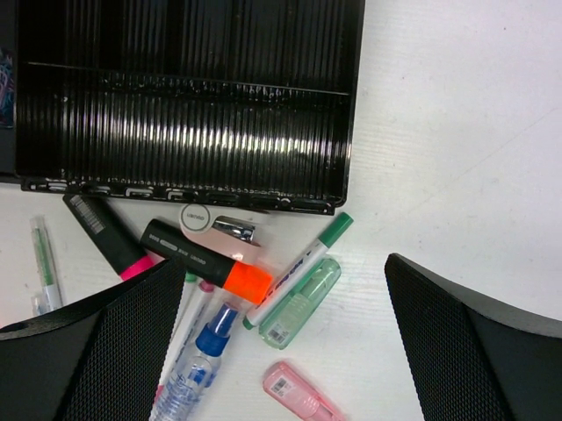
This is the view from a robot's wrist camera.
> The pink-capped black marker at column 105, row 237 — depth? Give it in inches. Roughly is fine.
Around 10in
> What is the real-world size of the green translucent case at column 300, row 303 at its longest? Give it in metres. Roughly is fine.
Around 0.08m
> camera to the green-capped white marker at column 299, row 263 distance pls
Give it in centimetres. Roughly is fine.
Around 28cm
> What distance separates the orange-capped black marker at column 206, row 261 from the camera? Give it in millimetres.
Around 263mm
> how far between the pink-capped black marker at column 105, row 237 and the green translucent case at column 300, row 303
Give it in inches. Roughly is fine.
Around 6in
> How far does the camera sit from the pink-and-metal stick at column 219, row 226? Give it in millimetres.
Around 254mm
